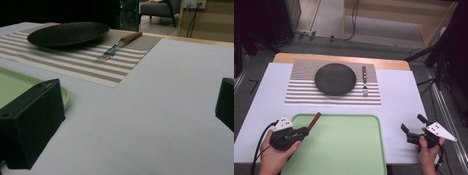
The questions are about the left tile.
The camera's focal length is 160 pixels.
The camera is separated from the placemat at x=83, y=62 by 0.321 m.
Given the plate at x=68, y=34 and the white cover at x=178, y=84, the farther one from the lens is the plate.
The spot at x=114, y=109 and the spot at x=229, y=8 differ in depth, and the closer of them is the spot at x=114, y=109.
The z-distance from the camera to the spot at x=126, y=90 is 0.232 m.
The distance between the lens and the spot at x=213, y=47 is 0.342 m.
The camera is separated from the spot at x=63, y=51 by 0.376 m.
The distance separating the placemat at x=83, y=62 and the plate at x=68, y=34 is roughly 0.185 m.
